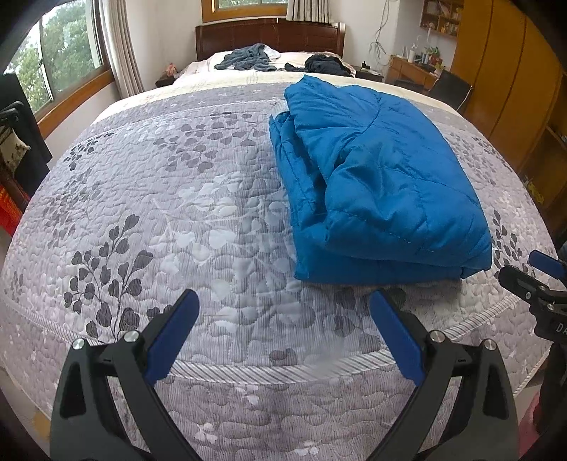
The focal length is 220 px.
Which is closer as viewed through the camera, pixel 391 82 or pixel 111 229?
pixel 111 229

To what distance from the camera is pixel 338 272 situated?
6.65 inches

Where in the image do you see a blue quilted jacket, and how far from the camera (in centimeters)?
(383, 184), 13.1 centimeters

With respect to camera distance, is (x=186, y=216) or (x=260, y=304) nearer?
(x=260, y=304)

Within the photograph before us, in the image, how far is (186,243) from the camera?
22.2 cm

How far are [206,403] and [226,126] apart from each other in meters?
0.42

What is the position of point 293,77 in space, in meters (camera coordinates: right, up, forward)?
(0.026, 0.499, 0.574)

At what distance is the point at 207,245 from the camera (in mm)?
221

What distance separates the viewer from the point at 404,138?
0.18 metres

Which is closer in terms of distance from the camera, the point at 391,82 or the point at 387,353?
the point at 387,353

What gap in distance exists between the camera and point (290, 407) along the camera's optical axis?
0.14m

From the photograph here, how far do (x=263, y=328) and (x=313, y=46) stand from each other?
9.896ft

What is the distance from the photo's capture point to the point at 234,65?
5.557 ft

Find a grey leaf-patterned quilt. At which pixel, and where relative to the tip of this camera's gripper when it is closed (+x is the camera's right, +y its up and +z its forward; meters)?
[170,213], offset (-0.143, 0.059, 0.116)

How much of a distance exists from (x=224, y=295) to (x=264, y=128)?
0.982ft

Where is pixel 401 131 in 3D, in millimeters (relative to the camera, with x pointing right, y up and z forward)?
(120, 104, 185)

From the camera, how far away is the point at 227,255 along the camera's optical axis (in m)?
0.21

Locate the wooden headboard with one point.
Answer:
(269,35)

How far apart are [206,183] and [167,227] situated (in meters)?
0.08

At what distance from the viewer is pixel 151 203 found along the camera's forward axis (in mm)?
256
